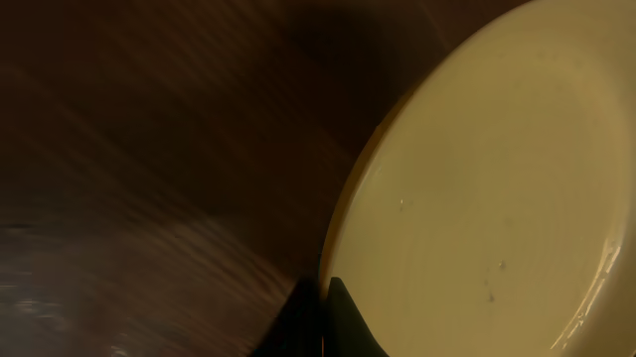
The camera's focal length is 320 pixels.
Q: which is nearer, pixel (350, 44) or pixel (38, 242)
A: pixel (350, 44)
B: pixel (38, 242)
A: B: pixel (38, 242)
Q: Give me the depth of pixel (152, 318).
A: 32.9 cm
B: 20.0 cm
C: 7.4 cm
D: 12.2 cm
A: B: 20.0 cm
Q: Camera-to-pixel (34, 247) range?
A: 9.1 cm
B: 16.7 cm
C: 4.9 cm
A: B: 16.7 cm
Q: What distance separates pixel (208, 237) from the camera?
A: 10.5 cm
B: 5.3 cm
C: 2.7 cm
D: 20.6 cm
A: D: 20.6 cm
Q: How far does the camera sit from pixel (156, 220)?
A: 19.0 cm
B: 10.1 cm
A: A: 19.0 cm
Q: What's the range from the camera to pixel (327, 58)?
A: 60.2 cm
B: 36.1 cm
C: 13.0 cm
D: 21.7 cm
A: D: 21.7 cm
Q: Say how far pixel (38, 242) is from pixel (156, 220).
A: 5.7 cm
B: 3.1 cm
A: A: 5.7 cm
